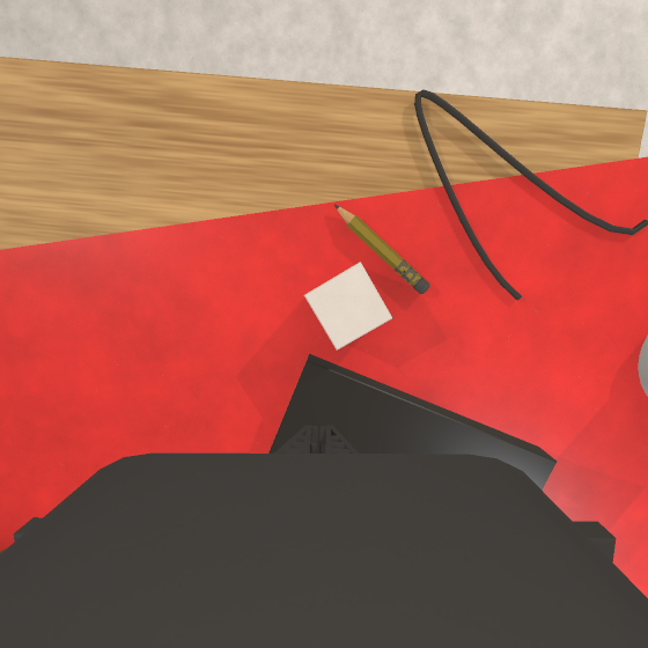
From the lens, the block at (348, 306) is about 8.7 inches away.
Seen from the camera, the pencil at (384, 251) lies at a depth of 9.8 inches.
In camera coordinates, the spot at (635, 513) has a depth of 11.0 inches.
Seen from the camera, of the spot at (525, 245) and the spot at (381, 35) the further one is the spot at (381, 35).
The spot at (251, 6) is at a depth of 36.7 inches.
The pencil at (384, 251) and the block at (348, 306) are 2.2 inches apart.
